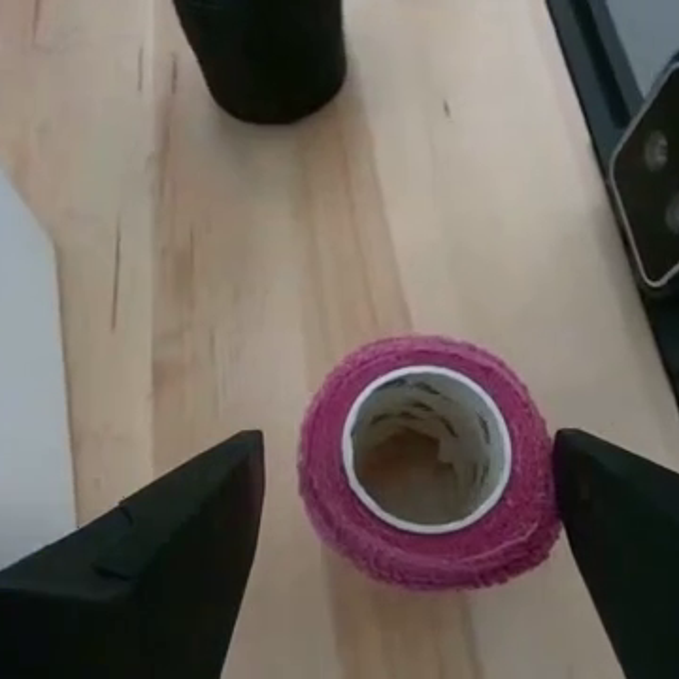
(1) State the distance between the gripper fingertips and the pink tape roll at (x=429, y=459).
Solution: 5.2 cm
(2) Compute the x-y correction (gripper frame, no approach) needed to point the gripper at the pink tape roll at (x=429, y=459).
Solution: right 0.9 cm / down 2.7 cm
